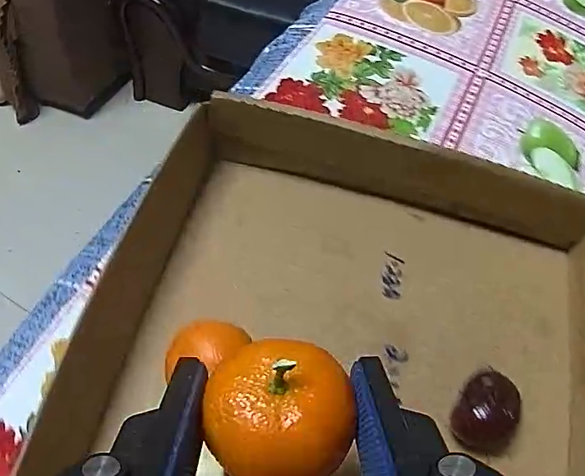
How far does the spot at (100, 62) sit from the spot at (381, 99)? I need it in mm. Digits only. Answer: 1252
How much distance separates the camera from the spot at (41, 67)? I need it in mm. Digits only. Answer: 1268
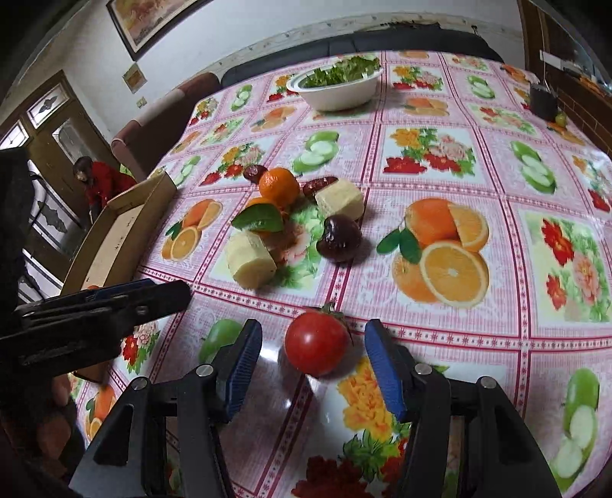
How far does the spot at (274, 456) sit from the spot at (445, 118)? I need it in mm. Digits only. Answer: 370
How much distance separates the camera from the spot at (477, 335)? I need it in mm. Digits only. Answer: 104
